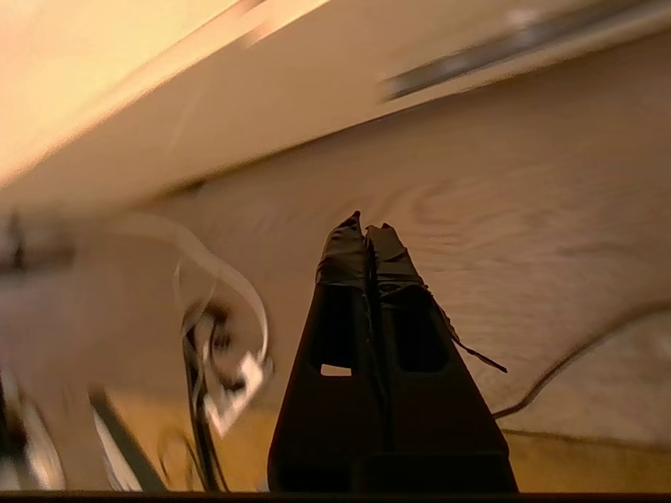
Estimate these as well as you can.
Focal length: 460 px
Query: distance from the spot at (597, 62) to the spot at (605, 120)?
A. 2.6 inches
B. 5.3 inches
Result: A
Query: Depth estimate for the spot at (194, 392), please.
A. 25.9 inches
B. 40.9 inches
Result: B
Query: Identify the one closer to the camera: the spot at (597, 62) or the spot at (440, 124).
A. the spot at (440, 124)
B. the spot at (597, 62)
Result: B
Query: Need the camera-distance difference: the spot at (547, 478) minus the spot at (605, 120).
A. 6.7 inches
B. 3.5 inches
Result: B
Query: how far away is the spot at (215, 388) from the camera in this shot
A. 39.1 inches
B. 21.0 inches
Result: A
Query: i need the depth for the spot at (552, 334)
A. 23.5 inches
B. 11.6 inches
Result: A
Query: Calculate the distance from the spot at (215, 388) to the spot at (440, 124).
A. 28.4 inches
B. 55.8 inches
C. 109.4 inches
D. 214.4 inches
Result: A
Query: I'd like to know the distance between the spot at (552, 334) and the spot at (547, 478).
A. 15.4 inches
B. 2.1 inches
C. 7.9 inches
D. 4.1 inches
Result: C
